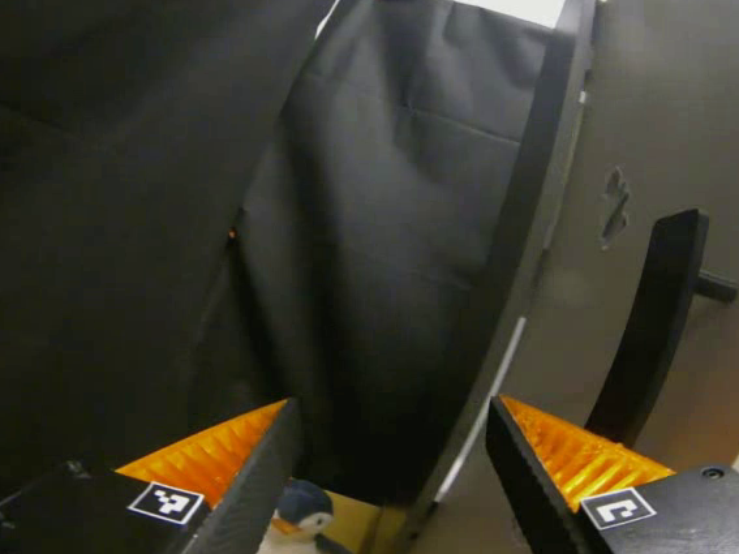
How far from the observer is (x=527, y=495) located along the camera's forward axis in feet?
0.312

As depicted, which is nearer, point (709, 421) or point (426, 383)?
point (709, 421)

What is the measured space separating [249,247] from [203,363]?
0.306m

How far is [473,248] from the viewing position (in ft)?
2.849

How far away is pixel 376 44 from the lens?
887 millimetres

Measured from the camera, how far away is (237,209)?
868 mm

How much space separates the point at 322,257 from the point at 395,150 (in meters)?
0.313

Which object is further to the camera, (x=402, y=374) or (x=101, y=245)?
(x=402, y=374)

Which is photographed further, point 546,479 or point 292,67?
point 292,67

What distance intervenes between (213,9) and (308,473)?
115.5cm

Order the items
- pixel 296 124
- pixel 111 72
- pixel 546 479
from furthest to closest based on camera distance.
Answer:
pixel 296 124
pixel 111 72
pixel 546 479

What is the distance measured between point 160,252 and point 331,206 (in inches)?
14.47

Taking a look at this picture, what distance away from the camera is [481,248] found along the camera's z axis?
868 mm

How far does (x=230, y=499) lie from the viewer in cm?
8.3

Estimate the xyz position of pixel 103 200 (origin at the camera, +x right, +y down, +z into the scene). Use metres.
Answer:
(-0.440, -0.122, 0.572)

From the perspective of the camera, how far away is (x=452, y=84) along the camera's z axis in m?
0.883

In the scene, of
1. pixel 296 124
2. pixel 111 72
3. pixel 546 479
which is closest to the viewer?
pixel 546 479

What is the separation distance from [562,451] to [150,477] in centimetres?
11.3

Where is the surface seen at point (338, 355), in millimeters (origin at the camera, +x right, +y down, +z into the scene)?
(-68, 189, 869)

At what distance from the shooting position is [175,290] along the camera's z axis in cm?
76.0

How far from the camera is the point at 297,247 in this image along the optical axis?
2.809ft

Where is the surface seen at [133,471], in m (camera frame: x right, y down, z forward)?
(-0.064, 0.062, 0.087)

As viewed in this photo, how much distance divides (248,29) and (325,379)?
0.868 metres
